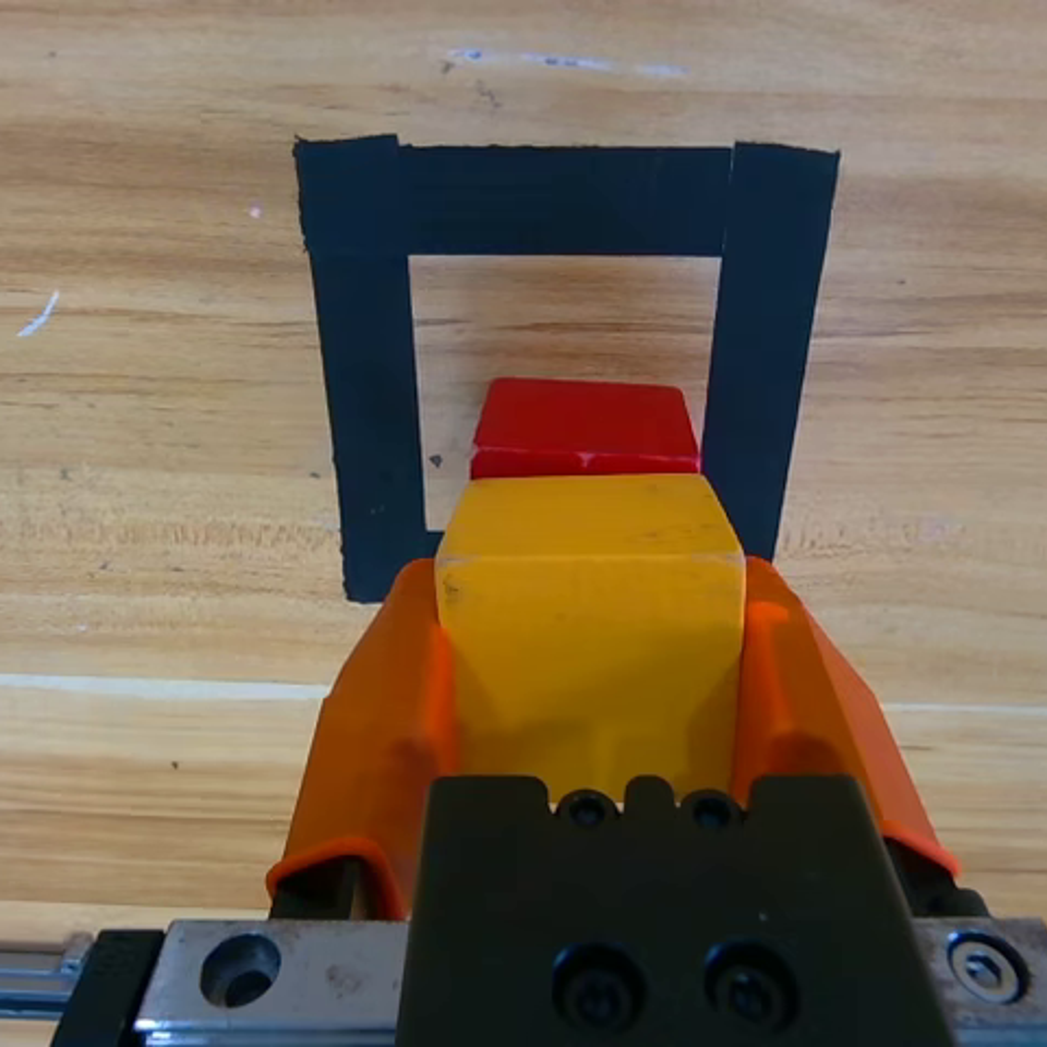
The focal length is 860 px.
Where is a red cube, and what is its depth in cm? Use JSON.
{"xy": [585, 430], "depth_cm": 15.3}
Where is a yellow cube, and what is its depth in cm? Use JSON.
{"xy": [592, 611], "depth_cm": 11.9}
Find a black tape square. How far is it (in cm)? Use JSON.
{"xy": [358, 328], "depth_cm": 17.7}
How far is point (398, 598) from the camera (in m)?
0.129
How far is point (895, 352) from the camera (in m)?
0.176
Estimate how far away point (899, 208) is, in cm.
16.2
